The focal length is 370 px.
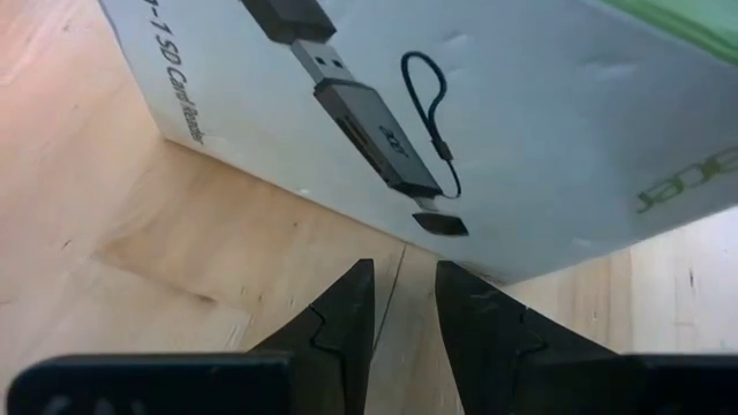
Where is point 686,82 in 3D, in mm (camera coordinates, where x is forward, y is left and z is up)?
(44, -38, 15)

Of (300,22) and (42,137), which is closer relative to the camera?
(300,22)

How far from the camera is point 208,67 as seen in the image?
2.85 inches

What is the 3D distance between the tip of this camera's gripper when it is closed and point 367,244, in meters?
0.015

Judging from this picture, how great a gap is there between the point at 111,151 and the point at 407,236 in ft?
0.282

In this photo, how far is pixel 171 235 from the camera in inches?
3.88

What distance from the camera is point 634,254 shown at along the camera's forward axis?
13.4 centimetres

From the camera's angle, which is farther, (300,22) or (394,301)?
(394,301)

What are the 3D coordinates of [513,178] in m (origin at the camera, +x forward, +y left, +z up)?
(0.069, -0.026, 0.006)

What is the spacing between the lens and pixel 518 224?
82 millimetres

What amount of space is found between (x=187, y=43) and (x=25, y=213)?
0.217 ft

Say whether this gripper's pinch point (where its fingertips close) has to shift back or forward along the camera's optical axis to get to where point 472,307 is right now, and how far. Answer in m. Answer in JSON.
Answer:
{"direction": "back", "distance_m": 0.032}

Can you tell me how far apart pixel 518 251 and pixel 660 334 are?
0.251ft

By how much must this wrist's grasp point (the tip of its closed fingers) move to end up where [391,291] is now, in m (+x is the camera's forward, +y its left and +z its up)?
(-0.002, 0.005, -0.004)

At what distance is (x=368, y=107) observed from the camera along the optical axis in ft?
0.219

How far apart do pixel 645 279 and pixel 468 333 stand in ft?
0.304

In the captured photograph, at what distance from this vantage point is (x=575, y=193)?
0.067 m

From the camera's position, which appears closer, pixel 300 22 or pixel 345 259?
pixel 300 22

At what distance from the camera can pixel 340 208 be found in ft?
0.356

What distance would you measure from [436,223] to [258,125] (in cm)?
4.9

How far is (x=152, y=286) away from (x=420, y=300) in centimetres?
7.1

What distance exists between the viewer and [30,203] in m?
0.094

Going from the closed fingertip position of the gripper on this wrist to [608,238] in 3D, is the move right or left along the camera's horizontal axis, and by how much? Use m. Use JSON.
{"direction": "right", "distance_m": 0.037}

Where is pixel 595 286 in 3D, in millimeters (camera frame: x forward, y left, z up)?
(126, -76, -26)

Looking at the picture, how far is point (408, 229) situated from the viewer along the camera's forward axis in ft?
0.346
